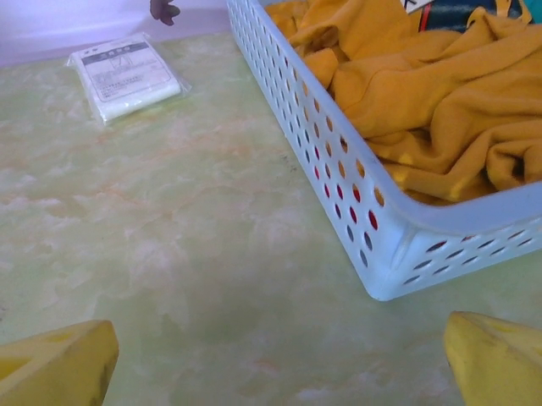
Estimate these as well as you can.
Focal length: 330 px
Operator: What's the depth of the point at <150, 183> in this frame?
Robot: 0.223 meters.
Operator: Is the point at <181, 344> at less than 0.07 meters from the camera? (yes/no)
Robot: No.
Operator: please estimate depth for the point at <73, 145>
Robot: 0.254 meters.
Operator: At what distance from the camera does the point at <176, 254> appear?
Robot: 0.186 meters.
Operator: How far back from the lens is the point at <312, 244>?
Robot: 0.186 meters.
